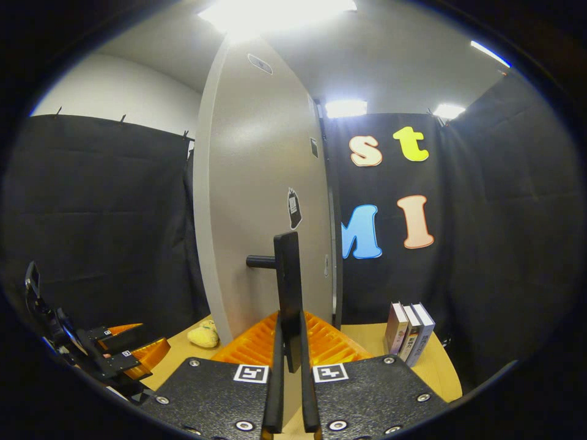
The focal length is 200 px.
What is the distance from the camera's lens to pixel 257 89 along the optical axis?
0.16m

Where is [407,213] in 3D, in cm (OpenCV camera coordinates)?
(59.1, -4.1, 88.4)

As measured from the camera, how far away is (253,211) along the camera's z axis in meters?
0.14

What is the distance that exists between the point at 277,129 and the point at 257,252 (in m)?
0.15

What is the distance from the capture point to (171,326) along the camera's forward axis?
0.90m

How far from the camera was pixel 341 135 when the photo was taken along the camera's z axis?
3.535 ft

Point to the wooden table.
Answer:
[436,366]

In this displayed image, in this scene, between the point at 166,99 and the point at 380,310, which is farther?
the point at 166,99

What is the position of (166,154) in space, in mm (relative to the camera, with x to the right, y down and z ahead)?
(-879, -525, 1064)

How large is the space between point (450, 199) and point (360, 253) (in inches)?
24.36

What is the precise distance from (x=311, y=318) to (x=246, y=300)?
4.8cm

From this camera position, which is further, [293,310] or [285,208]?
[285,208]

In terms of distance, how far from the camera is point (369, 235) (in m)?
0.94

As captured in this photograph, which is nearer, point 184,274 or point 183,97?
point 184,274

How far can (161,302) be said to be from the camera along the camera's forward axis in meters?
0.90

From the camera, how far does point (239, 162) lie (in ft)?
0.42

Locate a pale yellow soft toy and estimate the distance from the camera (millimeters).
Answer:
(203,335), 571 millimeters

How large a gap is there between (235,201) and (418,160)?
114.0 cm

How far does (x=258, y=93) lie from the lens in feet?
0.53
